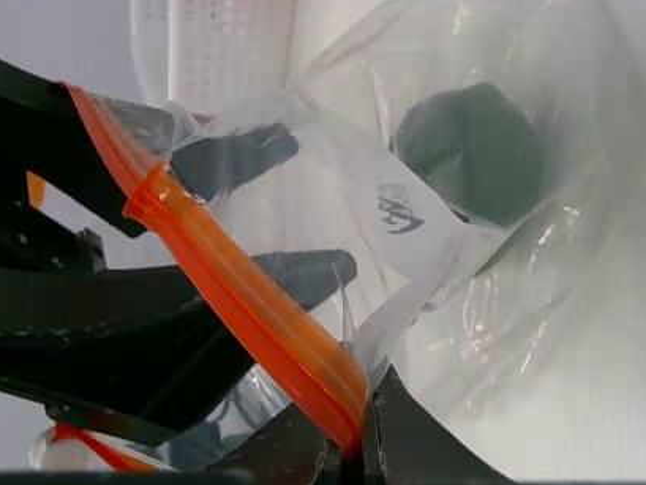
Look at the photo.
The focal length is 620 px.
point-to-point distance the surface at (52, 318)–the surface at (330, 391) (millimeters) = 78
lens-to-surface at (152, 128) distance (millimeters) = 207
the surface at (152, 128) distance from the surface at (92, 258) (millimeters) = 51
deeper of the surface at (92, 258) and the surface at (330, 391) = surface at (92, 258)
